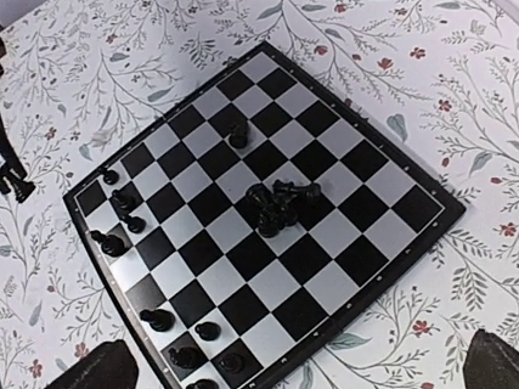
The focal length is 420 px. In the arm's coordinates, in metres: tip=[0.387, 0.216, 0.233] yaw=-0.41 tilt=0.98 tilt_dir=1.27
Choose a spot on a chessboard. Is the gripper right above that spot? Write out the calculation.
Chessboard: at (232, 278)
Where the gripper would land: (349, 370)
Error right in the image: about -0.089 m
Error up in the image: about 0.077 m
Image right, in the arm's axes = (cos(yaw), sin(yaw)) = (cos(-0.41), sin(-0.41)) = (0.917, -0.399)
Image up, in the arm's axes = (-sin(yaw), cos(yaw)) = (0.399, 0.917)
Move = error right * image right + error up * image up = -0.089 * (0.917, -0.399) + 0.077 * (0.399, 0.917) = (-0.051, 0.106) m
Goal = tip + move = (0.387, 0.216) + (-0.051, 0.106) = (0.336, 0.322) m
Length of the move = sqrt((-0.051)^2 + 0.106^2) = 0.118 m
Lined up (within 0.02 m)? 0.118 >= 0.02, so no
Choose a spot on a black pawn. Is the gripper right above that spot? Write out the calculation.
Black pawn: at (206, 388)
Where the gripper would land: (349, 370)
Error right in the image: about -0.108 m
Error up in the image: about -0.013 m
Image right, in the arm's axes = (cos(yaw), sin(yaw)) = (cos(-0.41), sin(-0.41)) = (0.917, -0.399)
Image up, in the arm's axes = (-sin(yaw), cos(yaw)) = (0.399, 0.917)
Move = error right * image right + error up * image up = -0.108 * (0.917, -0.399) + (-0.013) * (0.399, 0.917) = (-0.104, 0.031) m
Goal = tip + move = (0.387, 0.216) + (-0.104, 0.031) = (0.283, 0.247) m
Length of the move = sqrt((-0.104)^2 + 0.031^2) = 0.109 m
Lined up (within 0.02 m)? 0.109 >= 0.02, so no
